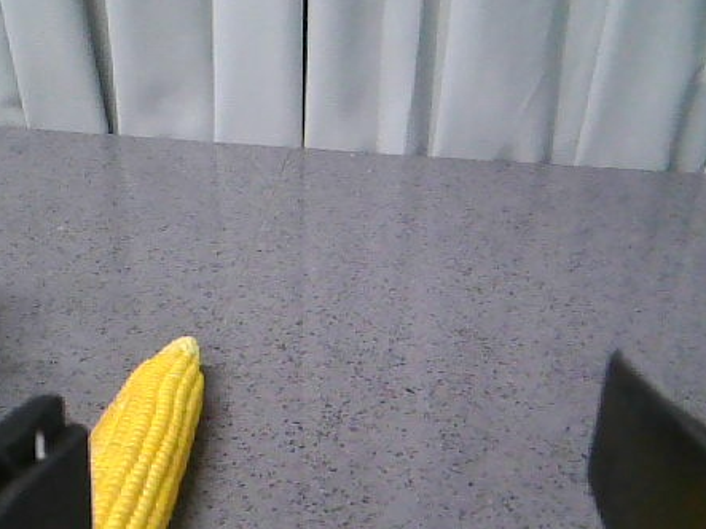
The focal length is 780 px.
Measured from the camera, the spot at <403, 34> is 28.4in away.
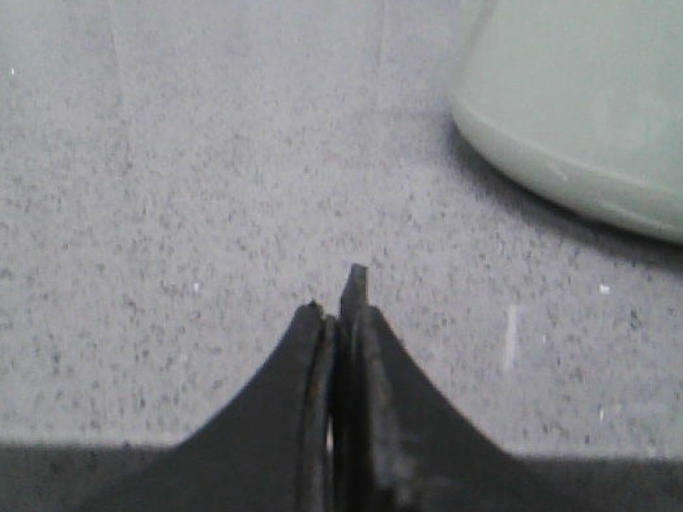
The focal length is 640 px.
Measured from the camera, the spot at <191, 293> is 9.4in away.
